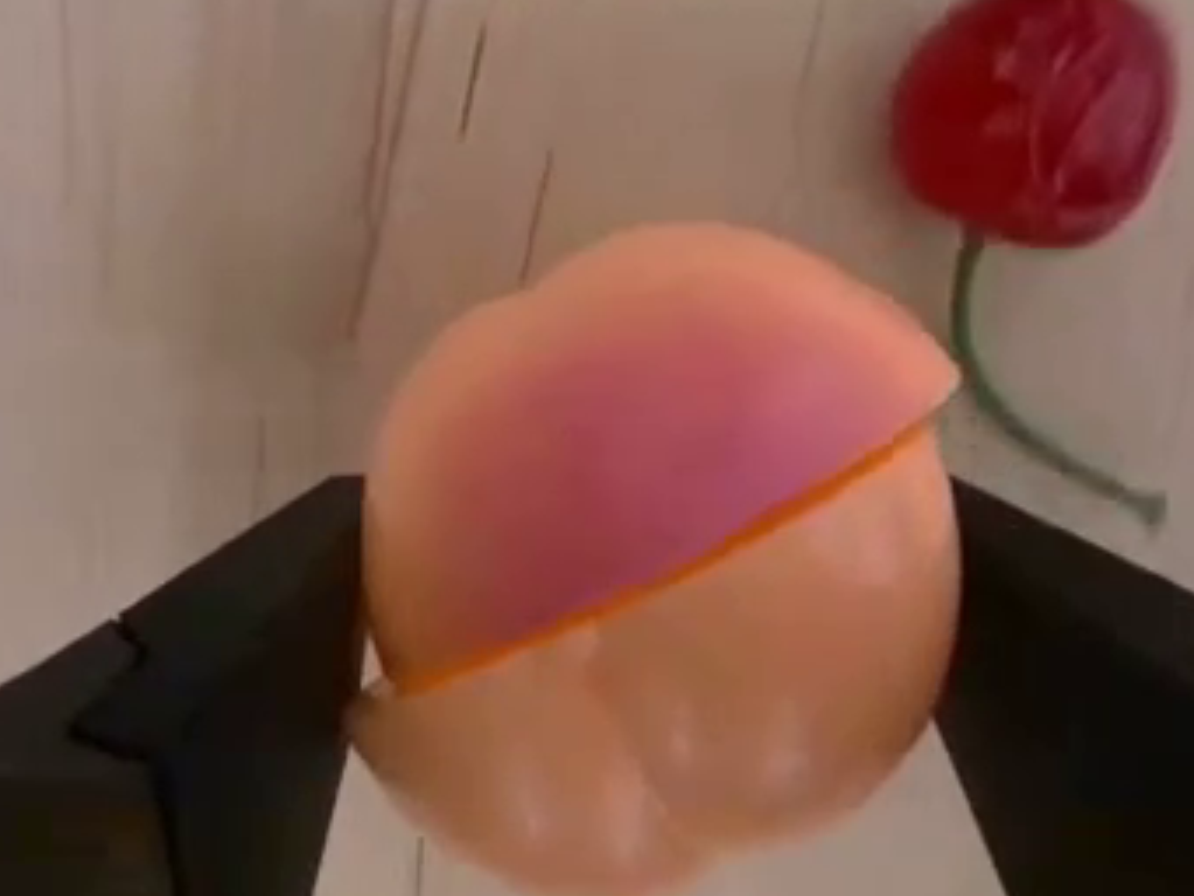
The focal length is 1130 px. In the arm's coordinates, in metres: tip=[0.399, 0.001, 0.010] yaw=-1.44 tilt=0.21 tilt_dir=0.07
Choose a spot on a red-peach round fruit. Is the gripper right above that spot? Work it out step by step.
Red-peach round fruit: at (663, 530)
Spot straight below the gripper: (660, 518)
Gap right in the image ≈ -0.003 m
Gap up in the image ≈ 0.008 m
Image right, in the arm's axes = (cos(yaw), sin(yaw)) = (cos(-1.44), sin(-1.44)) = (0.130, -0.991)
Image up, in the arm's axes = (-sin(yaw), cos(yaw)) = (0.991, 0.130)
Move = gap right × image right + gap up × image up = -0.003 × (0.130, -0.991) + 0.008 × (0.991, 0.130) = (0.008, 0.004) m
Target = tip + move = (0.399, 0.001) + (0.008, 0.004) = (0.407, 0.005) m
Length of the move = √(0.008² + 0.004²) = 0.009 m
Lined up (within 0.02 m)? 0.009 < 0.02, so yes
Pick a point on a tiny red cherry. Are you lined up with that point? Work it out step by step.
Tiny red cherry: at (1027, 103)
Spot straight below the gripper: (660, 518)
Gap right in the image ≈ 0.033 m
Gap up in the image ≈ 0.040 m
Image right, in the arm's axes = (cos(yaw), sin(yaw)) = (cos(-1.44), sin(-1.44)) = (0.130, -0.991)
Image up, in the arm's axes = (-sin(yaw), cos(yaw)) = (0.991, 0.130)
Move = gap right × image right + gap up × image up = 0.033 × (0.130, -0.991) + 0.040 × (0.991, 0.130) = (0.044, -0.028) m
Target = tip + move = (0.399, 0.001) + (0.044, -0.028) = (0.443, -0.027) m
Length of the move = √(0.044² + (-0.028)²) = 0.052 m
Lined up (within 0.02 m)? 0.052 ≥ 0.02, so no
